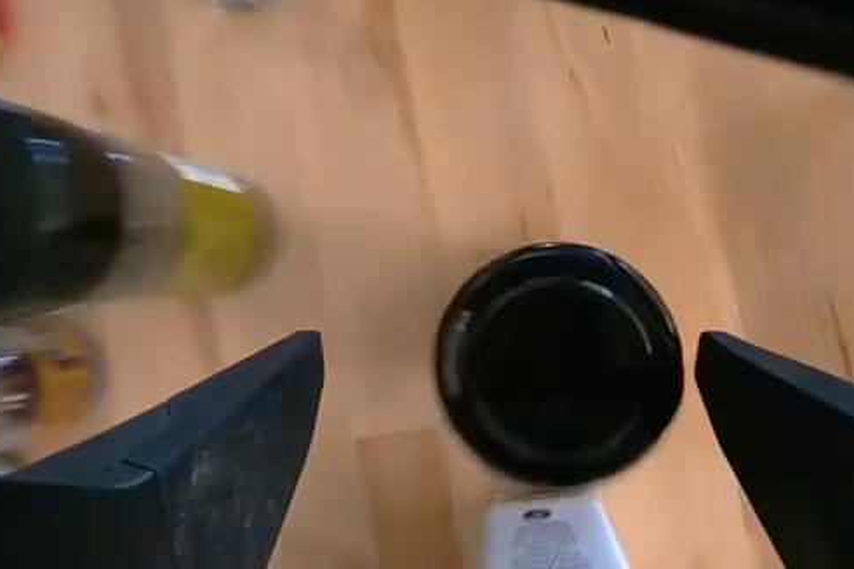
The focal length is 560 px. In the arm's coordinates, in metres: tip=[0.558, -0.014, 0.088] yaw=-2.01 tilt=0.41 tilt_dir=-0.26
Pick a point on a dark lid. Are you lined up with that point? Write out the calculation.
Dark lid: pixel (559, 343)
Spot straight below the gripper: (514, 353)
Gap right in the image ≈ 0.009 m
Gap up in the image ≈ 0.003 m
Image right, in the arm's axes = (cos(yaw), sin(yaw)) = (cos(-2.01), sin(-2.01)) = (-0.425, -0.905)
Image up, in the arm's axes = (-sin(yaw), cos(yaw)) = (0.905, -0.425)
Move = gap right · image right + gap up · image up = 0.009 · (-0.425, -0.905) + 0.003 · (0.905, -0.425) = (-0.001, -0.009) m
Target = tip + move = (0.558, -0.014) + (-0.001, -0.009) = (0.557, -0.023) m
Length of the move = √((-0.001)² + (-0.009)²) = 0.009 m
Lined up (within 0.02 m)? 0.009 < 0.02, so yes
